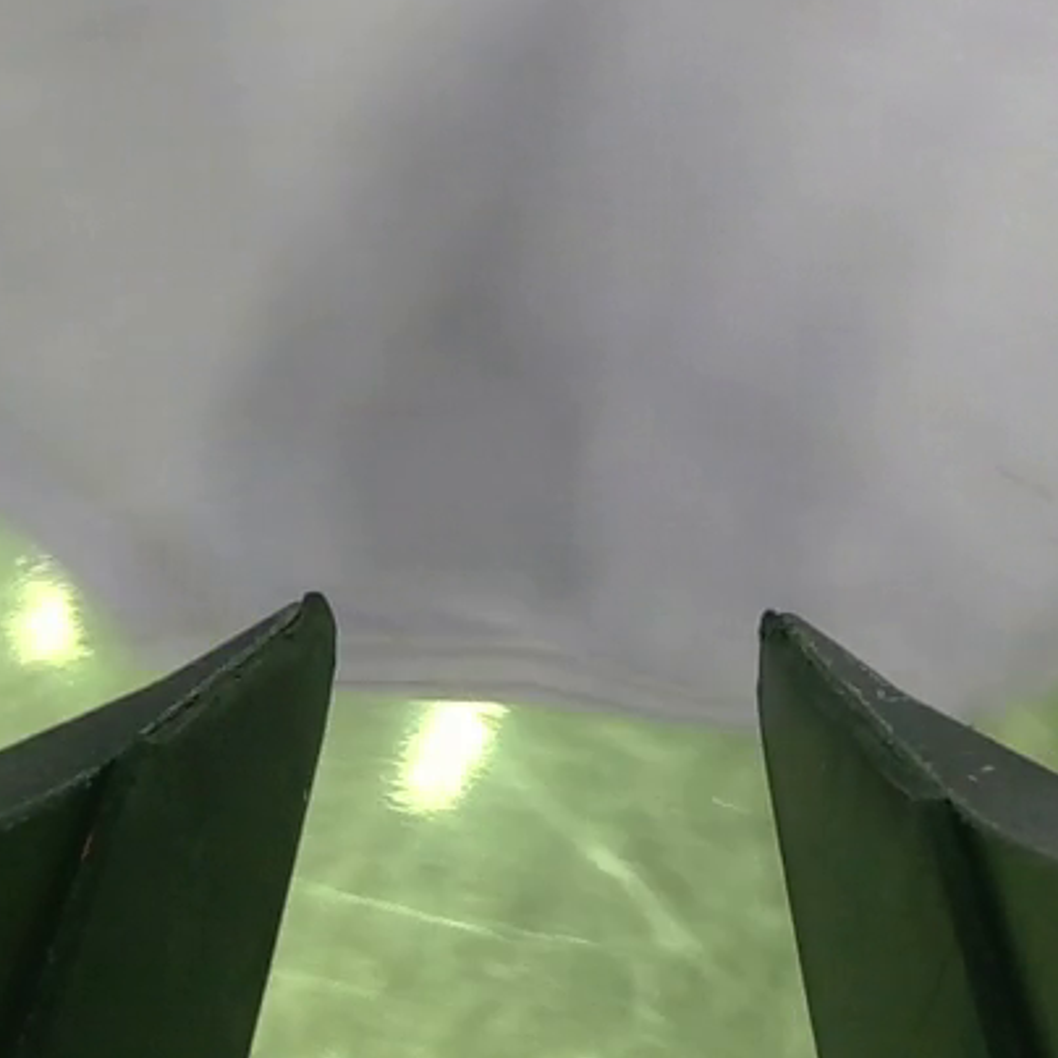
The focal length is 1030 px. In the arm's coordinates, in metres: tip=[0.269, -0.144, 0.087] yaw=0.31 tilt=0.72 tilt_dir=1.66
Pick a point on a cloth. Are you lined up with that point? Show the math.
Cloth: at (572, 273)
Spot straight below the gripper: (492, 525)
Error right in the image ≈ 0.017 m
Error up in the image ≈ 0.054 m
Image right, in the arm's axes = (cos(yaw), sin(yaw)) = (cos(0.31), sin(0.31)) = (0.952, 0.305)
Image up, in the arm's axes = (-sin(yaw), cos(yaw)) = (-0.305, 0.952)
Move = error right × image right + error up × image up = 0.017 × (0.952, 0.305) + 0.054 × (-0.305, 0.952) = (0.000, 0.057) m
Target = tip + move = (0.269, -0.144) + (0.000, 0.057) = (0.269, -0.087) m
Length of the move = √(0.000² + 0.057²) = 0.057 m
Lined up (within 0.02 m)? 0.057 ≥ 0.02, so no
